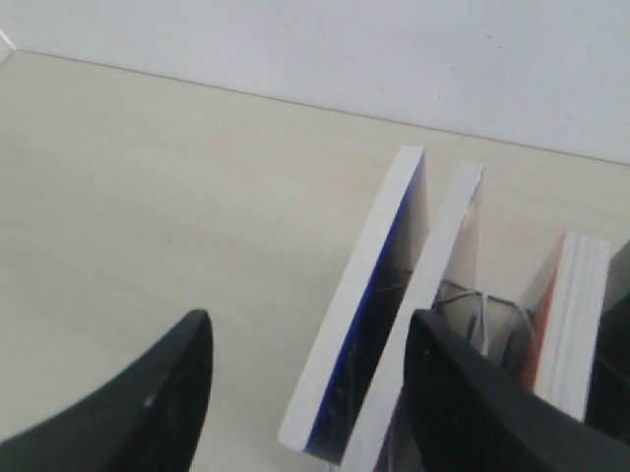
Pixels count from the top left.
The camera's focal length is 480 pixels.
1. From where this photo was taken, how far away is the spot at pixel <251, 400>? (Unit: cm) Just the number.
39.2
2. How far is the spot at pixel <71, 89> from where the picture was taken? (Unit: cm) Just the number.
63.4
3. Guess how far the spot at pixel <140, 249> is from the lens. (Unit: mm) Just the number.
487
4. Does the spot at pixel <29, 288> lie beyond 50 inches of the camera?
no
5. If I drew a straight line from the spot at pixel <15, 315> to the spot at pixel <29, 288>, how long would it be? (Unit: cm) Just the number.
2.8
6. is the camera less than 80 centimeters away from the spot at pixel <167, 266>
yes
